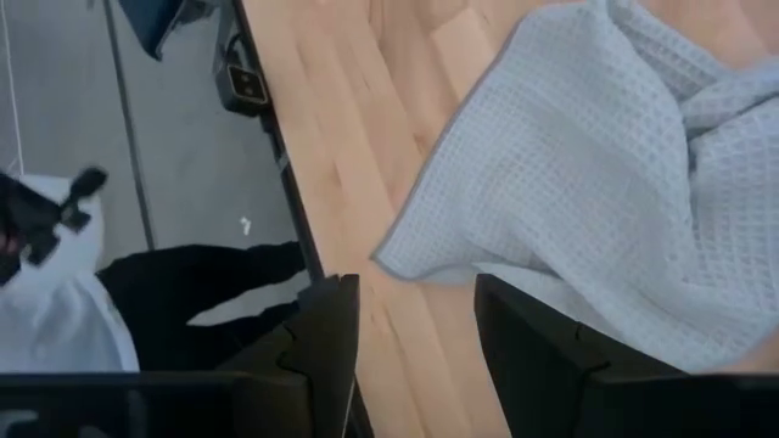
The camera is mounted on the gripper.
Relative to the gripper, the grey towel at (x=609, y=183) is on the right.
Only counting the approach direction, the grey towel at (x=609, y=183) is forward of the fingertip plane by 15 cm.
